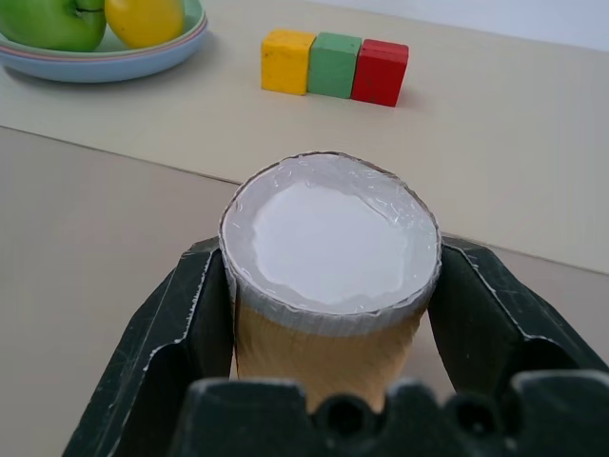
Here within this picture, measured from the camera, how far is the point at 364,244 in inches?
3.34

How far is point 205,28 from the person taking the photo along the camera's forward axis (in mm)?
348

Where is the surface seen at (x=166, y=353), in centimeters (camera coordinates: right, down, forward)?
(-2.1, 2.0, 6.0)

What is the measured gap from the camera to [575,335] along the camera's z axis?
6.0 centimetres

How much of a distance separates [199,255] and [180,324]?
0.02 meters

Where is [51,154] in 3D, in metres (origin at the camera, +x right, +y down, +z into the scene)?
(-0.164, -0.047, 0.247)

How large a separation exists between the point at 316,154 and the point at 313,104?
24.1 centimetres

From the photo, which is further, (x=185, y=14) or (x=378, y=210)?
(x=185, y=14)

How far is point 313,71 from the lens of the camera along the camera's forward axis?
323mm

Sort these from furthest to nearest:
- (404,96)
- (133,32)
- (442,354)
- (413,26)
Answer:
(413,26) → (404,96) → (133,32) → (442,354)

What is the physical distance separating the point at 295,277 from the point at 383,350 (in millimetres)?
25

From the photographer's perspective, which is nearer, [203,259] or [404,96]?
[203,259]

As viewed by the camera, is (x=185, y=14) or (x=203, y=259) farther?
(x=185, y=14)

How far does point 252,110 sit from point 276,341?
26.6cm

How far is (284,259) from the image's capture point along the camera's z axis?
80 millimetres

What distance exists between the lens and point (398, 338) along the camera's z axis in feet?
0.26

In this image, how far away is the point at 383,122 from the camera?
317mm

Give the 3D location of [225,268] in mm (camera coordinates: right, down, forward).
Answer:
(-16, 9, 81)

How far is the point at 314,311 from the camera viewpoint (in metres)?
0.07

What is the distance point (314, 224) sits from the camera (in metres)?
0.09

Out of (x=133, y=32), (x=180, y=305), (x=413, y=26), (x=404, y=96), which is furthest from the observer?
(x=413, y=26)

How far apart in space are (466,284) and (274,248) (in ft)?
0.13

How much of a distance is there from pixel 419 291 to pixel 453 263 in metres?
0.01
